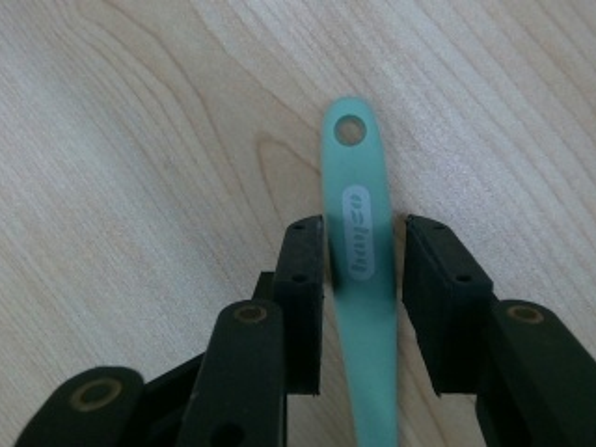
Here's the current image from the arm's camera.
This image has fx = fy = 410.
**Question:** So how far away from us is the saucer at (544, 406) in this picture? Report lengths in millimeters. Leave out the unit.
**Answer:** Not in this picture

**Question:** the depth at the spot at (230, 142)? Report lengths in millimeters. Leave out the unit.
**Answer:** 113

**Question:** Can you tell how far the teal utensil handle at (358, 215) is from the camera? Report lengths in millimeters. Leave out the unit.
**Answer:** 89

